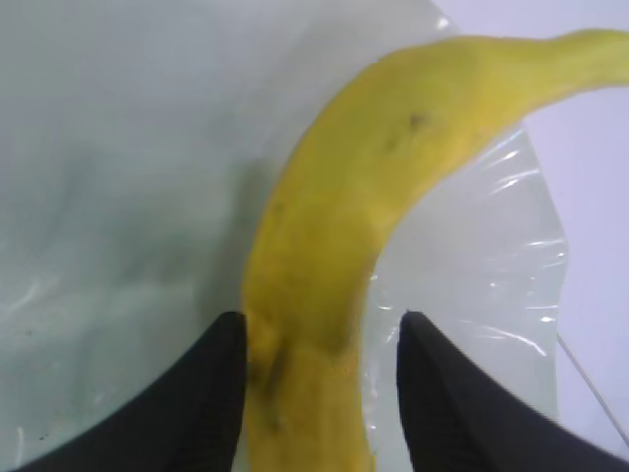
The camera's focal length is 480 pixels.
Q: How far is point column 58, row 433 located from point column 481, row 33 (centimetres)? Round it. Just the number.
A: 23
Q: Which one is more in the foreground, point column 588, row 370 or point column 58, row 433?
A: point column 58, row 433
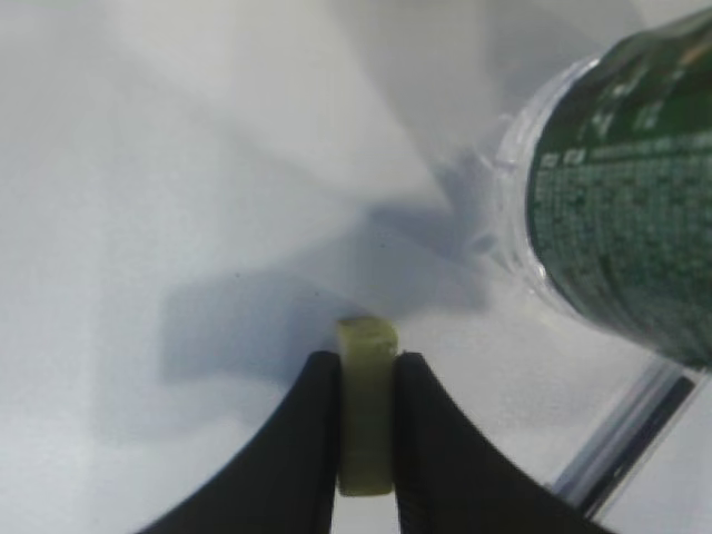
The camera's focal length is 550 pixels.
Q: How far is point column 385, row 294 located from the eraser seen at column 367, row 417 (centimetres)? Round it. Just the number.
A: 3
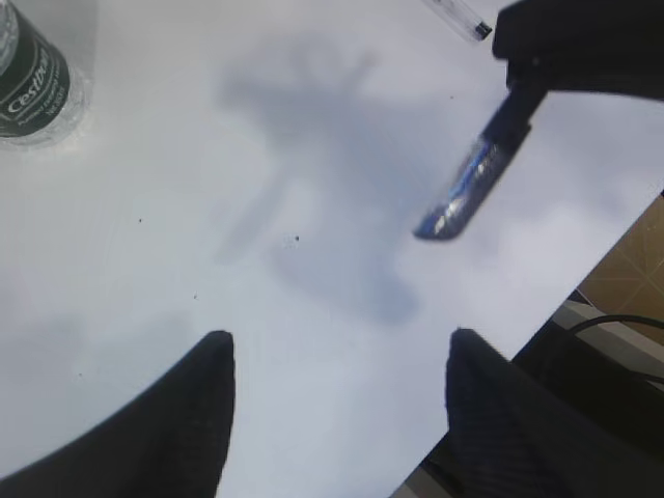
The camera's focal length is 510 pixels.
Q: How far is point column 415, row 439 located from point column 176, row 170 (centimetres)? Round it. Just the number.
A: 22
